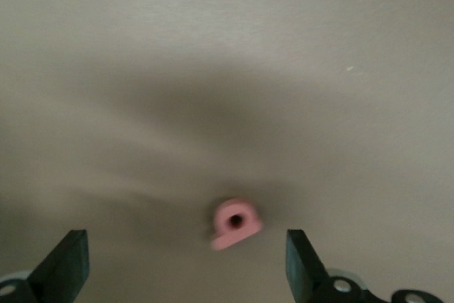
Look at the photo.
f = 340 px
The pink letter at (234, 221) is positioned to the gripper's right.
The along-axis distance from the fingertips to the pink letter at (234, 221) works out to 52 mm.
